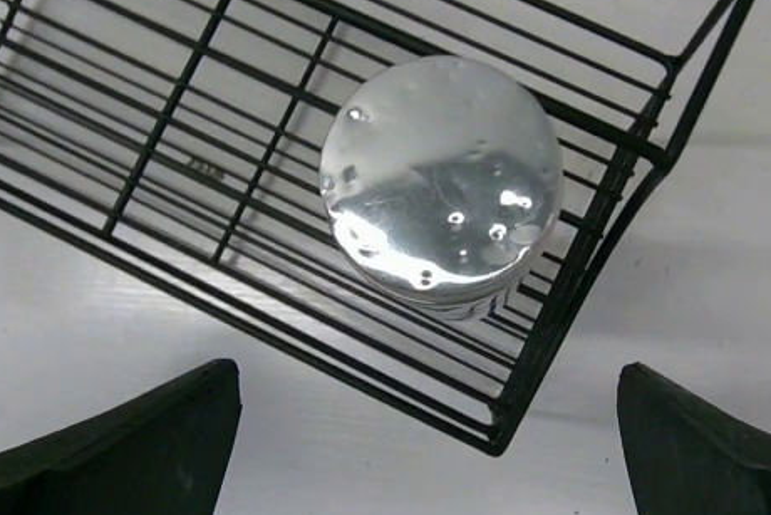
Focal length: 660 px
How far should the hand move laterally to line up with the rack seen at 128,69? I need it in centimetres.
For the rack seen at 128,69: 22.4 centimetres left.
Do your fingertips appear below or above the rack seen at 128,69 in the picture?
The fingertips appear below the rack seen at 128,69 in the picture.
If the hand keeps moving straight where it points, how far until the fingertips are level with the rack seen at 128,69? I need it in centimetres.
Roughly 33.3 centimetres ahead of the tips.
